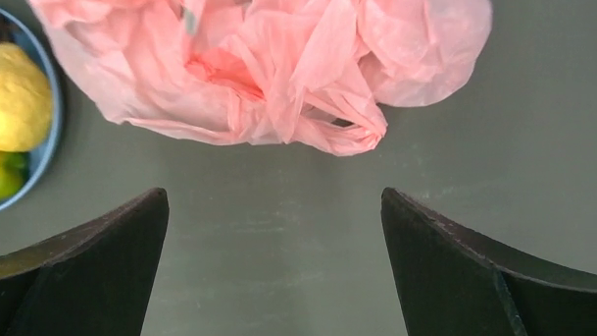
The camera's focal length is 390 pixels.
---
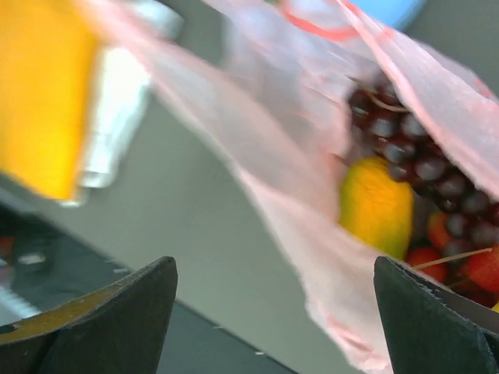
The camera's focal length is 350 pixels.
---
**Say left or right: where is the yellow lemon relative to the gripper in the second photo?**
right

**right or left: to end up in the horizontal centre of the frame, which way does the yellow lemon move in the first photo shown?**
right

